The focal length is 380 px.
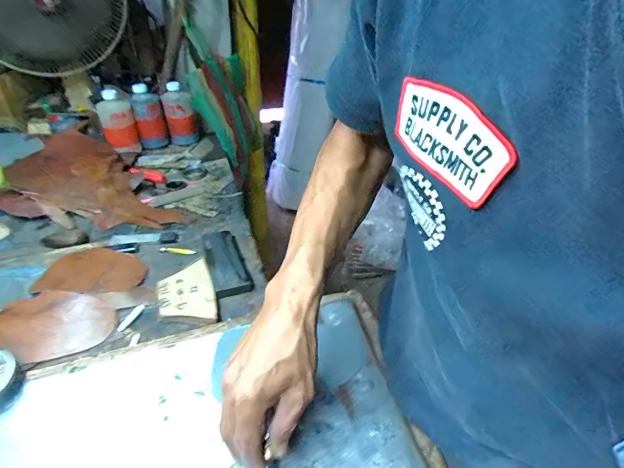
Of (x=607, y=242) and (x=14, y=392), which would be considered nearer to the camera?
(x=607, y=242)

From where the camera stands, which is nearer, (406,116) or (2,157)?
(406,116)

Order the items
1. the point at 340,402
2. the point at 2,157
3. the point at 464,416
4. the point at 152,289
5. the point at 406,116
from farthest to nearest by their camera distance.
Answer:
the point at 2,157
the point at 152,289
the point at 340,402
the point at 464,416
the point at 406,116

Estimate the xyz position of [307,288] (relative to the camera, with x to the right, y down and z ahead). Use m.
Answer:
(-0.004, 0.047, 0.326)

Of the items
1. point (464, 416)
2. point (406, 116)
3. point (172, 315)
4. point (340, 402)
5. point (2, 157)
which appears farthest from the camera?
point (2, 157)

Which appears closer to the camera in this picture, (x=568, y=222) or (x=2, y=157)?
(x=568, y=222)

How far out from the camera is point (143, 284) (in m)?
0.564

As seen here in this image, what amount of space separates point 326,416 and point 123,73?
4.441ft

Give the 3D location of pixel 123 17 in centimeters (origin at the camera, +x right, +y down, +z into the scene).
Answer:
(-49.7, -57.3, 99.9)

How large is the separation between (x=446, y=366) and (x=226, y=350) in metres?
0.255

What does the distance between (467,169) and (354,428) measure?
0.283 metres

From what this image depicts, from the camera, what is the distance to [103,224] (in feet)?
2.353

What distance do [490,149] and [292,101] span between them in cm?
192.0

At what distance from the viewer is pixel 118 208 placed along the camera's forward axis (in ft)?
2.449

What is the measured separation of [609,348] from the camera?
0.154 metres

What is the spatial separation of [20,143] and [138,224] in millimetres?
443

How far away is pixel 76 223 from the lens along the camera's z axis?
69.8 cm

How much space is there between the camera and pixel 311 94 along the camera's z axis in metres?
2.020

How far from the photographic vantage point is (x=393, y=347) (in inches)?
15.02

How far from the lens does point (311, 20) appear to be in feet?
5.775

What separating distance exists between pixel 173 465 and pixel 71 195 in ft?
1.947

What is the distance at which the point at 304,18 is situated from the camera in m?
1.770

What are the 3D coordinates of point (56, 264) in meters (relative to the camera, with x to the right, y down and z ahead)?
(-0.392, 0.047, 0.581)
